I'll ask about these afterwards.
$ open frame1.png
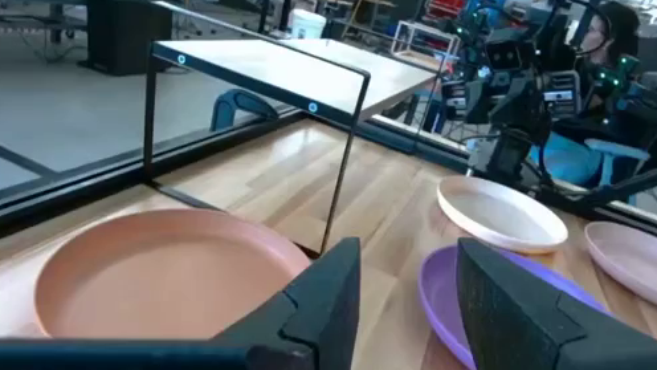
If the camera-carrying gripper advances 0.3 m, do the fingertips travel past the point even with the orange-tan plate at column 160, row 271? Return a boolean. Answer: True
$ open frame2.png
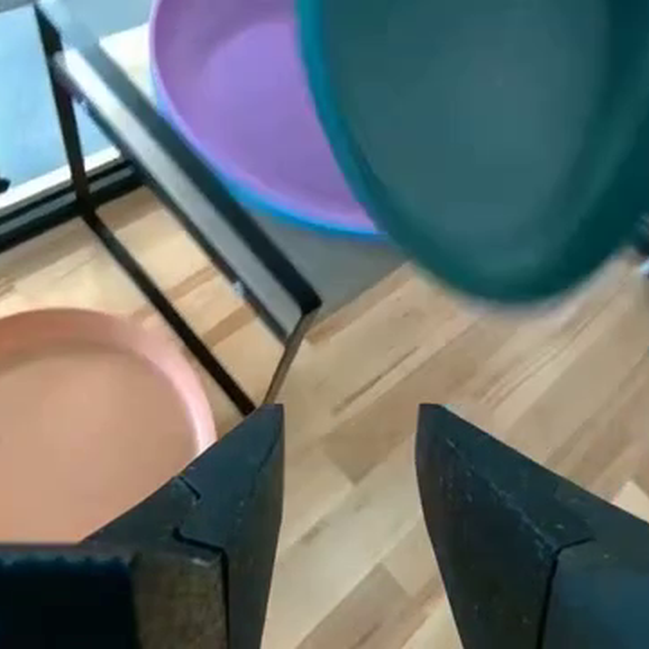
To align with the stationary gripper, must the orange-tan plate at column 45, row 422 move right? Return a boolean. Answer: True
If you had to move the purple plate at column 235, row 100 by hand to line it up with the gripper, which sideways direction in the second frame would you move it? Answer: right
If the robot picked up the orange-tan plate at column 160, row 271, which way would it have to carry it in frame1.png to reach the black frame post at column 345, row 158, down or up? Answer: up
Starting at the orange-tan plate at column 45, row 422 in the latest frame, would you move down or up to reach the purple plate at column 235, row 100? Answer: up
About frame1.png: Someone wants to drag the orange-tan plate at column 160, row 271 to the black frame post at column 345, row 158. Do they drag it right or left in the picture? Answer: right
